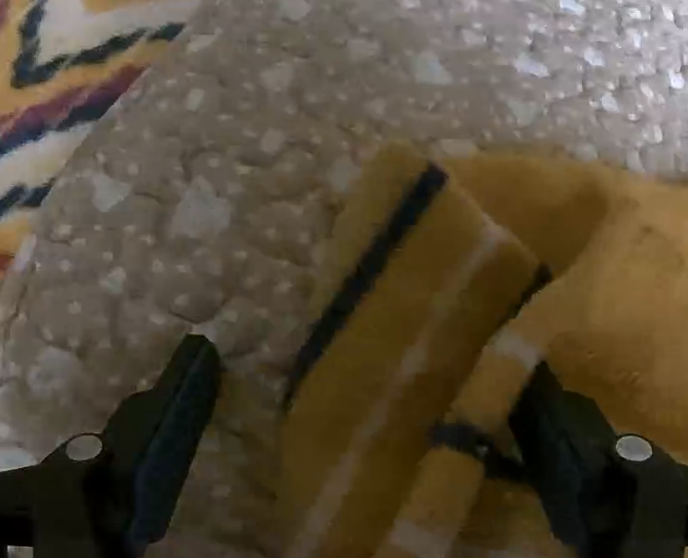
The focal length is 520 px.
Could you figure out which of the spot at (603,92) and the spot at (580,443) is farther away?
spot at (603,92)
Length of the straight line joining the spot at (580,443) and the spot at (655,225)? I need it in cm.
9.4
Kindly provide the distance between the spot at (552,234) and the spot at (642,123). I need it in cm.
10.5
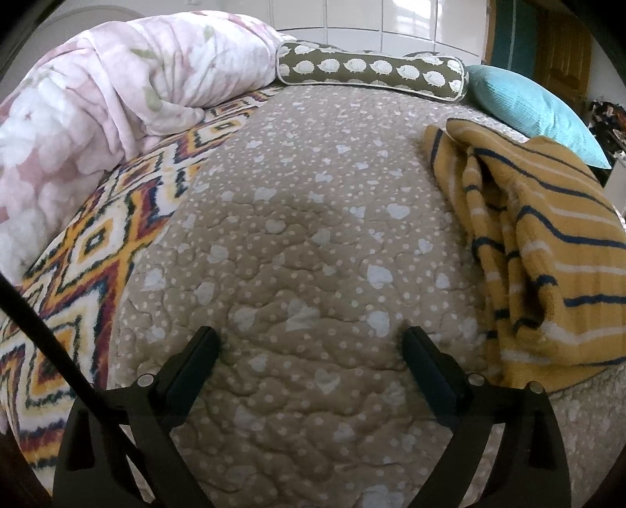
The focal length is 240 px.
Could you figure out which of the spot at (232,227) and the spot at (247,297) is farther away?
spot at (232,227)
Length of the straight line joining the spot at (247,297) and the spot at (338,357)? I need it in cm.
5.5
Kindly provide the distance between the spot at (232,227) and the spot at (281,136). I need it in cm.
14.6
